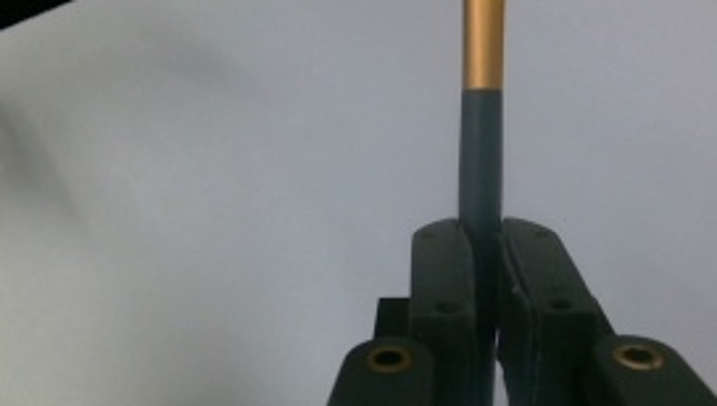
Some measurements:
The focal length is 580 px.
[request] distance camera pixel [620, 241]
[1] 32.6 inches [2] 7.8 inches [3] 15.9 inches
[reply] [2]
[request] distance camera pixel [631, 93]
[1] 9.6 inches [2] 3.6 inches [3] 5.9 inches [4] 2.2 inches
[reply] [1]
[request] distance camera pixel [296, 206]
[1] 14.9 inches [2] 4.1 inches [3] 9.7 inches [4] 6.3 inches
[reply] [3]
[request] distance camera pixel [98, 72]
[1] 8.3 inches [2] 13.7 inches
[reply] [2]
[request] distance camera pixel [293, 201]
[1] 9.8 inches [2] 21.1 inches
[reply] [1]
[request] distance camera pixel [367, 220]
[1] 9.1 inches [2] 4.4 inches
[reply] [1]
